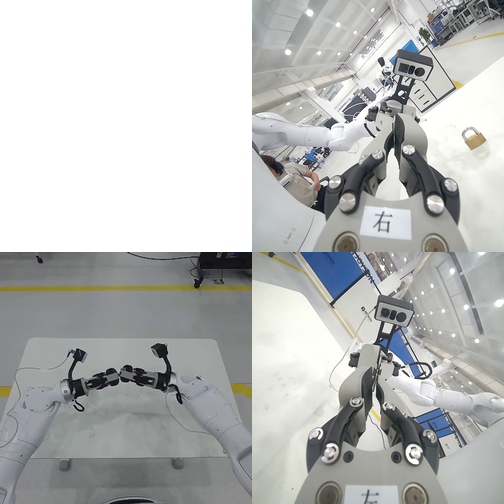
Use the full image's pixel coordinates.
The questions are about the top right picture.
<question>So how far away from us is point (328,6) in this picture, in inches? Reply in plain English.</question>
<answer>In this image, the depth of point (328,6) is roughly 129.5 inches.</answer>
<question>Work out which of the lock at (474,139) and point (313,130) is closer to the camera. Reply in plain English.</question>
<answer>Looking at the lock at (474,139) and point (313,130), the camera sits closer to the lock at (474,139).</answer>
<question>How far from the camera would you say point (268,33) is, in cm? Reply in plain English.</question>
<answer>Seen from the camera, point (268,33) lies at a depth of 264.4 centimeters.</answer>
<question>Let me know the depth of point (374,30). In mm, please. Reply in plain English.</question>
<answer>Seen from the camera, point (374,30) lies at a depth of 5918 millimeters.</answer>
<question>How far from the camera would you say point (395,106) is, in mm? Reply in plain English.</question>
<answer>The range from the camera to point (395,106) is 247 millimeters.</answer>
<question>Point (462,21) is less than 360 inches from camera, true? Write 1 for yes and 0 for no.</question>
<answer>1</answer>
